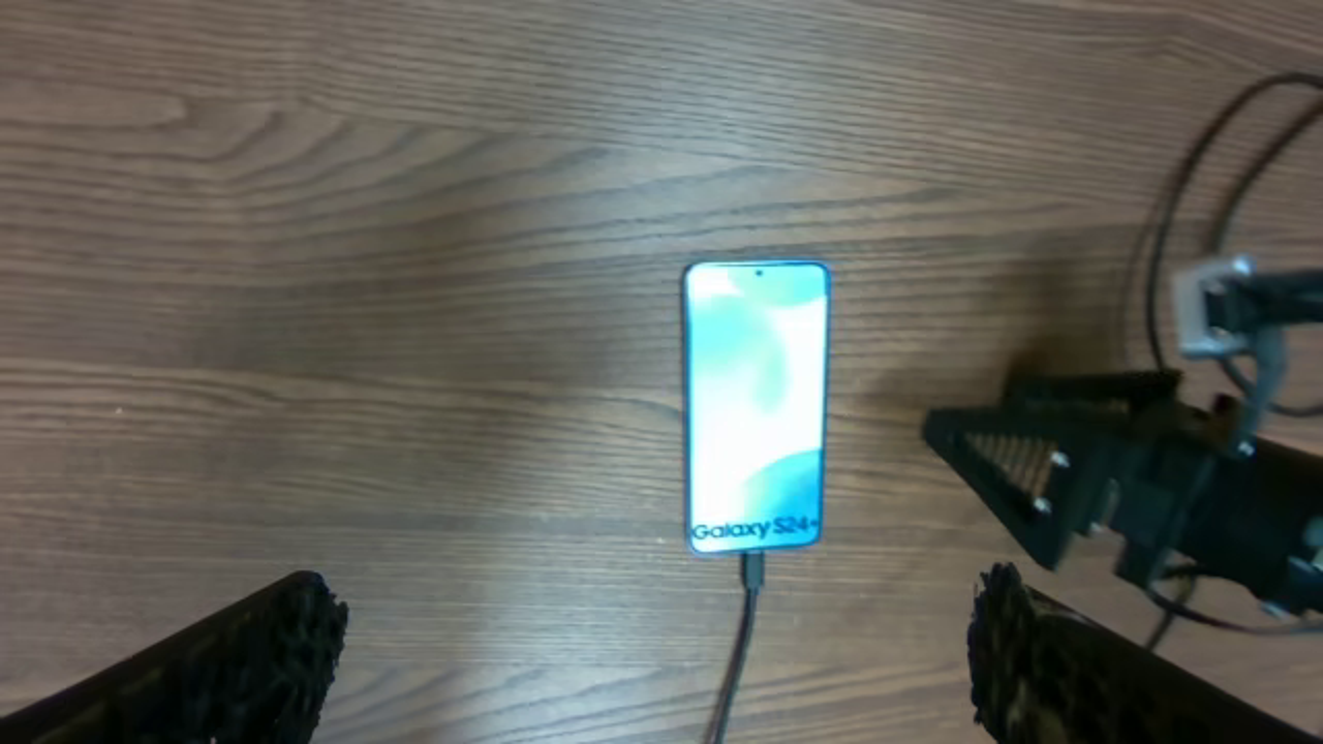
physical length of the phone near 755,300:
6.2 inches
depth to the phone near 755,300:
13.5 inches
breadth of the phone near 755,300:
2.9 inches
